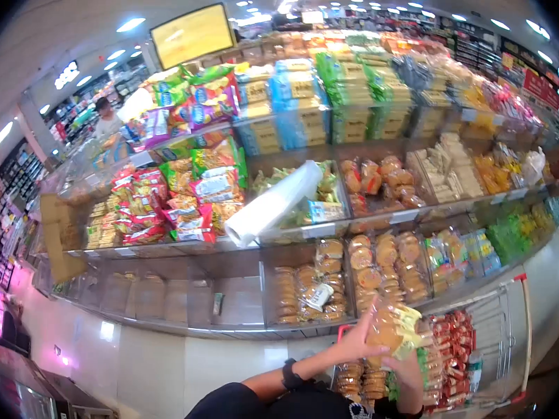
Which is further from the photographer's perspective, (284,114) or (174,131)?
(174,131)

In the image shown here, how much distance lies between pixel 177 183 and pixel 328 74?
621 mm

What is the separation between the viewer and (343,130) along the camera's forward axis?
0.661 metres

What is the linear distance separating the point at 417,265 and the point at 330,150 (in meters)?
0.554

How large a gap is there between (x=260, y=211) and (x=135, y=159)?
558 millimetres

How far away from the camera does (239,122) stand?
1.994 feet

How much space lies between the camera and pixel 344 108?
57.8 centimetres

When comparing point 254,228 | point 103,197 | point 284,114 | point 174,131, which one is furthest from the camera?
point 103,197

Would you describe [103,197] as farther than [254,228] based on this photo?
Yes

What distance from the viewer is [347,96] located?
55.2cm

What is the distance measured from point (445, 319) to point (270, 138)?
99.2 cm

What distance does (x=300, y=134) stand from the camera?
678mm

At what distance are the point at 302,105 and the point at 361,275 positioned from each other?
0.587 m

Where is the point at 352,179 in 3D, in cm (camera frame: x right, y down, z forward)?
(26.3, -11.0, 74.2)

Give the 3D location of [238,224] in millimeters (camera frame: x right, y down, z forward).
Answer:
(-105, 37, 541)

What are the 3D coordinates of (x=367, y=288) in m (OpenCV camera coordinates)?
(0.301, 0.265, 0.651)

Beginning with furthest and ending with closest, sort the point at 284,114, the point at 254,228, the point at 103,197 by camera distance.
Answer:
the point at 103,197 → the point at 284,114 → the point at 254,228

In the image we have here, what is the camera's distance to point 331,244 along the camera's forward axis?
725mm

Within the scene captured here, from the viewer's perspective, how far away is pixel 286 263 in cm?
87.0

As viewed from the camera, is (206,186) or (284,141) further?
(284,141)

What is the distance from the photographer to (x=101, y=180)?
797 millimetres

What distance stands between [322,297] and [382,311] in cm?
41.6

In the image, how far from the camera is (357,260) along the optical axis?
70.6cm
